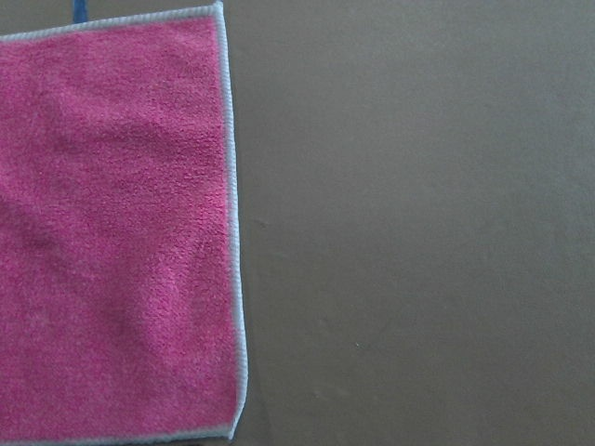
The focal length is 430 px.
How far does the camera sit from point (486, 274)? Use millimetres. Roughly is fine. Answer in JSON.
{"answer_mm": 221}

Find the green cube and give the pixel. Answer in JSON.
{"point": null}

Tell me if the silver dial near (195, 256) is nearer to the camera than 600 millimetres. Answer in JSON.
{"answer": null}

